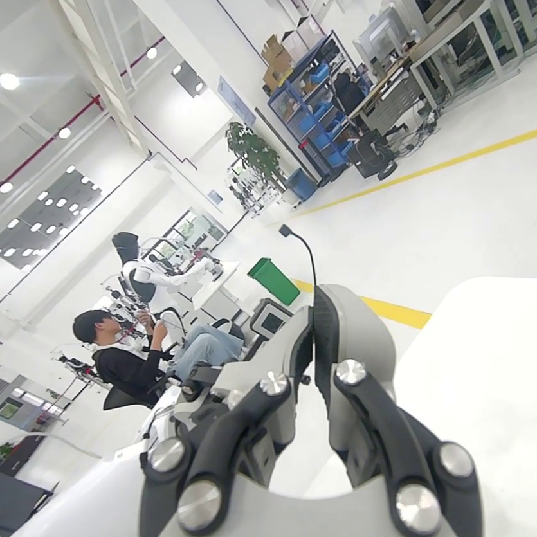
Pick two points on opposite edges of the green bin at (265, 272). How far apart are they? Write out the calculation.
Physical span ≈ 47.5 cm
Opposite edges: (255, 263), (295, 297)
Apparent span = sqrt((295 - 255)^2 + (297 - 263)^2) = 52 px
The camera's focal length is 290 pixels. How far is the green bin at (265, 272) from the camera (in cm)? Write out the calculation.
Depth = focal length * physical span / apparent span = 290 * 47.5 / 52 = 264.9 cm
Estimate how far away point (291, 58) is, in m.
3.785
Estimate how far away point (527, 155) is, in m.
1.745
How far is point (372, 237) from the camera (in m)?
2.472
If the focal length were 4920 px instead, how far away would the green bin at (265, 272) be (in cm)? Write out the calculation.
Depth = focal length * physical span / apparent span = 4920 * 47.5 / 52 = 4494.2 cm
